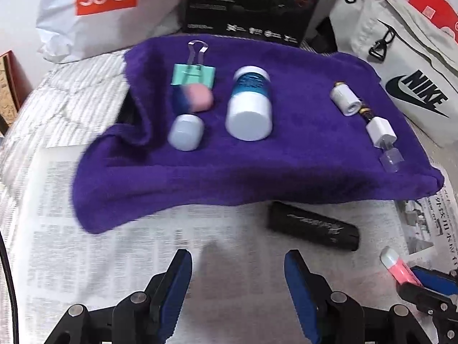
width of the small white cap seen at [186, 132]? approximately 2.5 centimeters
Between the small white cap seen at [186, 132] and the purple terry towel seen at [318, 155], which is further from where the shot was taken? the purple terry towel
